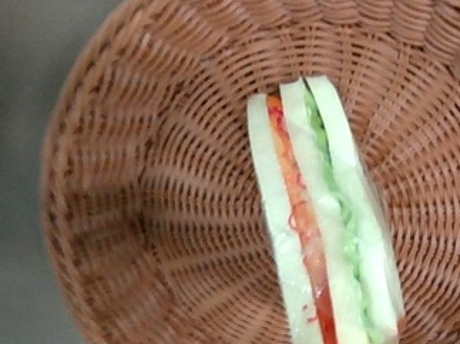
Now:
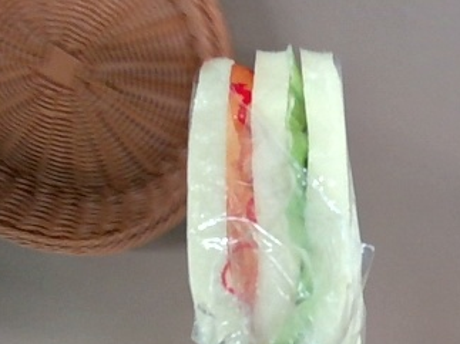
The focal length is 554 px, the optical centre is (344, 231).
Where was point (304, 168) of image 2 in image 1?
moved
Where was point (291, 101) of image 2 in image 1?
moved
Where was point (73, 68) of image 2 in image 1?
hidden
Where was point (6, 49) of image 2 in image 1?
[246, 183]
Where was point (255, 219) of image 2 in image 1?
moved
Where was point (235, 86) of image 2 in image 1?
moved
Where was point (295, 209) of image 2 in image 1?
moved
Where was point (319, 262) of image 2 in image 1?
moved
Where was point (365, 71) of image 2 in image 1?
out of view
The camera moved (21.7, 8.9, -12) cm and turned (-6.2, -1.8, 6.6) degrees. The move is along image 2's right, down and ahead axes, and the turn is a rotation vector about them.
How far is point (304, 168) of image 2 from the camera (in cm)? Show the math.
In image 1: it moved, so can't triangulate
Depth by eye ≈ 16.6 cm
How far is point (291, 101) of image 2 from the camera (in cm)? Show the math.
In image 1: it moved, so can't triangulate
Depth by eye ≈ 17.7 cm
